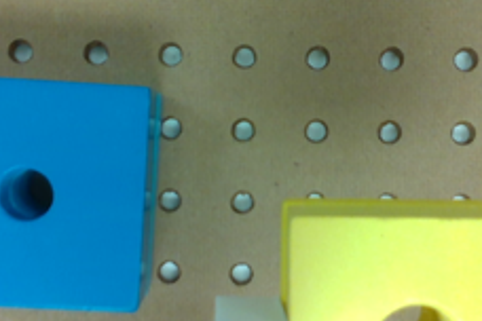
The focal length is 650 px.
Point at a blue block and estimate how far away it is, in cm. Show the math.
Location: (32, 174)
Endpoints: (25, 307), (37, 82)
Span in pixels = sqrt((37 - 25)**2 + (307 - 82)**2) = 225 px
Physical span ~ 6.6 cm
Distance from the camera = focal length * physical span / span in pixels = 650 * 6.6 / 225 = 19.1 cm
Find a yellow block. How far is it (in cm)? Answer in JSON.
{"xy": [472, 260], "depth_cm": 12.0}
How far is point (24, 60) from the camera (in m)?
0.221
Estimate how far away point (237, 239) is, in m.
0.222
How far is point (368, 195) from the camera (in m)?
0.221
